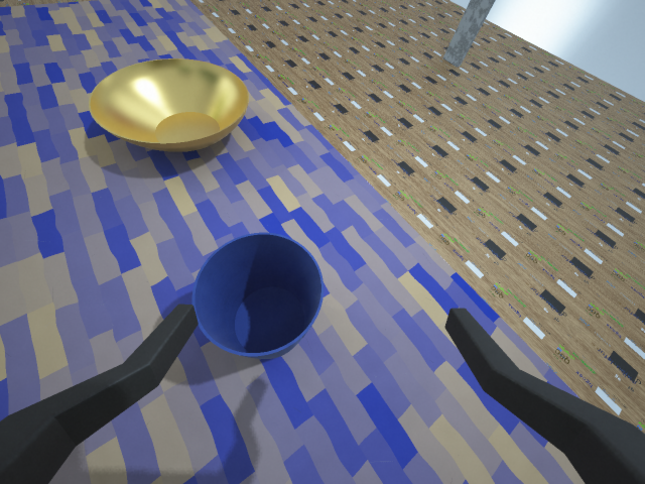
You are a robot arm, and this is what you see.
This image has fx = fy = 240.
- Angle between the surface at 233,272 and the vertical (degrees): 4
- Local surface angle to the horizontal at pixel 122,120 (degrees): 44
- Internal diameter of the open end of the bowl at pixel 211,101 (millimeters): 163
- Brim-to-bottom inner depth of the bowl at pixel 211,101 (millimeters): 45
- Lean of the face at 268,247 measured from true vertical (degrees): 3
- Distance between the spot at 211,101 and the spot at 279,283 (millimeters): 283
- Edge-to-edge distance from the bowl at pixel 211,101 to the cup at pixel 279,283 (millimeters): 154
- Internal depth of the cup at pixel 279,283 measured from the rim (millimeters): 85
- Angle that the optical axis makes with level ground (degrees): 59
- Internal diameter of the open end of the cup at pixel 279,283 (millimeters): 71
